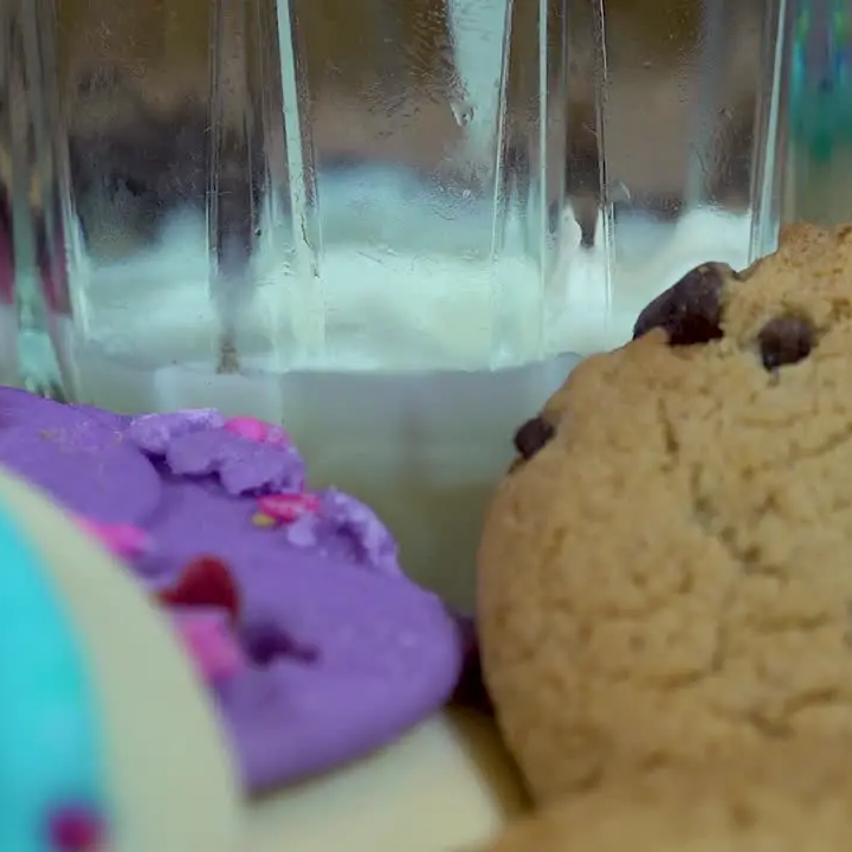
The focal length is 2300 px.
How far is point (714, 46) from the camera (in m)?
0.267
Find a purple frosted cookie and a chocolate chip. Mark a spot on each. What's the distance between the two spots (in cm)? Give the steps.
Purple frosted cookie: pixel (250, 542), depth ≈ 21.5 cm
Chocolate chip: pixel (689, 308), depth ≈ 21.3 cm
Offset across the image ≈ 4.6 cm
Depth offset = 21.5 - 21.3 = 0.2 cm
Total distance = √(offset across the image² + depth offset²) = √(4.6² + 0.2²) = 4.6 cm
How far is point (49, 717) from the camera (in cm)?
15.7
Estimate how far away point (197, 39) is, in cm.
26.8
